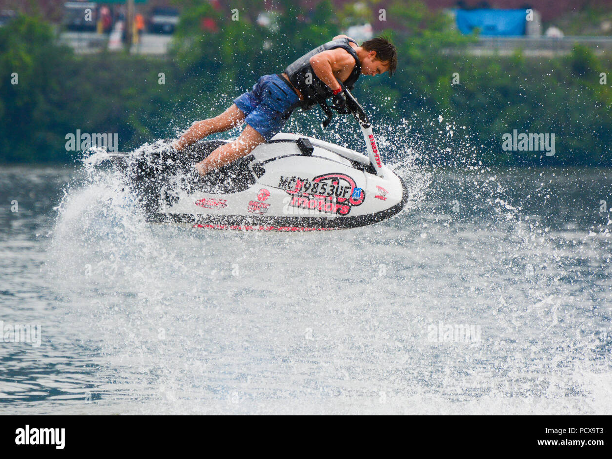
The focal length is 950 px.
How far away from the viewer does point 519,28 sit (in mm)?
44277

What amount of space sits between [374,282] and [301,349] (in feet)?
12.2

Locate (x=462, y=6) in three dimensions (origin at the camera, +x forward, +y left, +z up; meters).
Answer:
(45.44, -7.48, 10.66)

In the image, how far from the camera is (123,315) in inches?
500

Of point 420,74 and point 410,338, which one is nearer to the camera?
point 410,338

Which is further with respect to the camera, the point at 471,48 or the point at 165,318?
the point at 471,48

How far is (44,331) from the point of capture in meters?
11.9

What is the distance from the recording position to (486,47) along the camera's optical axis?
124 ft

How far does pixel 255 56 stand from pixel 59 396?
26022mm

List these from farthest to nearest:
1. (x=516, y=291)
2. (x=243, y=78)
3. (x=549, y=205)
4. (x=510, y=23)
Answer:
(x=510, y=23)
(x=243, y=78)
(x=549, y=205)
(x=516, y=291)

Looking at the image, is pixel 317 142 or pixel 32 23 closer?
pixel 317 142

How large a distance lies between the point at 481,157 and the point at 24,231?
61.3 feet

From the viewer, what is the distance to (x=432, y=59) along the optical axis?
35.9m

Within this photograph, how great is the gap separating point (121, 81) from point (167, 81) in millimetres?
2291

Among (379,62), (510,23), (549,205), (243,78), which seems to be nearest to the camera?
(379,62)

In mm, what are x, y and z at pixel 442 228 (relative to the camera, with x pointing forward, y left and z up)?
(19771, -2826, 25)

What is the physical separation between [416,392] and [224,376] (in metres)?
2.04

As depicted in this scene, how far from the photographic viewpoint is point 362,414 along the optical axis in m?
9.10

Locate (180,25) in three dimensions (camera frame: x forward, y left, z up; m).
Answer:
(36.99, 4.86, 7.91)

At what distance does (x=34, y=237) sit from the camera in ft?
61.2

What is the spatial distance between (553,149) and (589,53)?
4.86 meters

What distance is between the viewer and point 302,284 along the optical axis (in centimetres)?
1427

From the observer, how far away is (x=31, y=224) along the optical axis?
2024 cm
